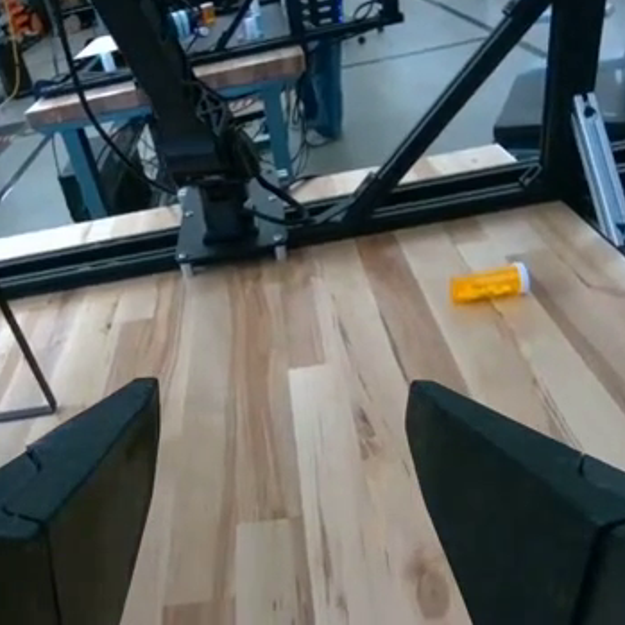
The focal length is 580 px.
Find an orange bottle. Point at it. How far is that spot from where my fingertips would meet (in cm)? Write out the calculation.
Where the fingertips would meet: pixel (296, 409), depth ~ 11.0 cm
Orange bottle: pixel (498, 283), depth ~ 50.1 cm
Forward = object depth - fingertip depth = 50.1 - 11.0 = 39.1 cm
Right of the fingertips ~ 21.2 cm
Down from the fingertips ~ -4.0 cm
Distance = sqrt(forward**2 + right**2 + down**2) = sqrt(39.1**2 + 21.2**2 + (-4.0)**2) = 44.7 cm
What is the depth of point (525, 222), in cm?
59.6
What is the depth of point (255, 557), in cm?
34.9
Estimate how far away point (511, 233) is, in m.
0.585
